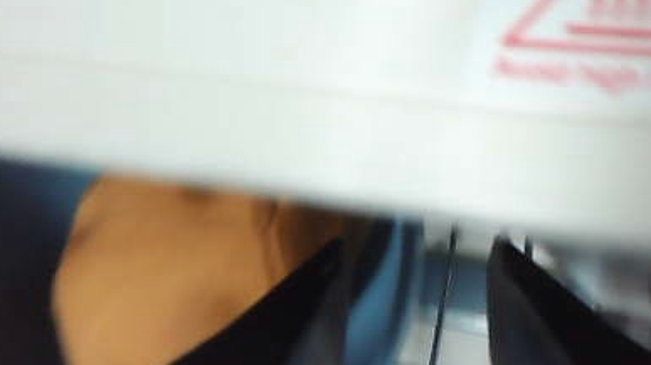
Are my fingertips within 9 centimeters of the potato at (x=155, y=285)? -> Yes.
